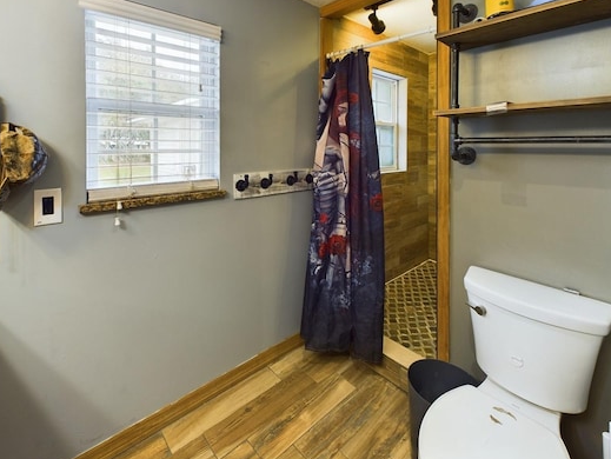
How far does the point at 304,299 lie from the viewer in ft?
7.02

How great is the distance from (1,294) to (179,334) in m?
0.73

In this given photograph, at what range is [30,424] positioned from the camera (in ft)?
4.05

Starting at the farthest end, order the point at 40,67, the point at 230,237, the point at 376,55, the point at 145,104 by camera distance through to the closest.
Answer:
the point at 376,55 → the point at 230,237 → the point at 145,104 → the point at 40,67

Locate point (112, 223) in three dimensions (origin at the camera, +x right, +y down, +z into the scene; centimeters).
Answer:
(-80, -3, 138)

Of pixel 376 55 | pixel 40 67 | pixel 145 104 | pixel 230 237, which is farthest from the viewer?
pixel 376 55

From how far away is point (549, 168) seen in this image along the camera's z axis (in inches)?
52.6

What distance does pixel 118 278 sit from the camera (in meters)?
1.42

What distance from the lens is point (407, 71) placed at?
3.20 meters

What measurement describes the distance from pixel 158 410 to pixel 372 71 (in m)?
2.83

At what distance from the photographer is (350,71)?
190 centimetres

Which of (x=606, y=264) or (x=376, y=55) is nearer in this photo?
(x=606, y=264)

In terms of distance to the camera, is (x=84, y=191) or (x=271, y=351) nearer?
(x=84, y=191)

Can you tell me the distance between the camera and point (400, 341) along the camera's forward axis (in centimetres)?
228

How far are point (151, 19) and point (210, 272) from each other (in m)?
1.15

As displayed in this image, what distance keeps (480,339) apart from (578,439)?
20.4 inches

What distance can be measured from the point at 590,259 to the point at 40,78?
206cm

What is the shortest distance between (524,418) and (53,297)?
174cm

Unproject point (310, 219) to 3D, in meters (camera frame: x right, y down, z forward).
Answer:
(0.03, -0.06, 2.19)

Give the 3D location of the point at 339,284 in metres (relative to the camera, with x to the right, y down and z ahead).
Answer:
(0.20, 0.32, 2.02)

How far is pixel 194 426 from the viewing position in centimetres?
162

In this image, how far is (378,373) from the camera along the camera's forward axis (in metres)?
2.01

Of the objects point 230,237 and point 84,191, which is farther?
point 230,237
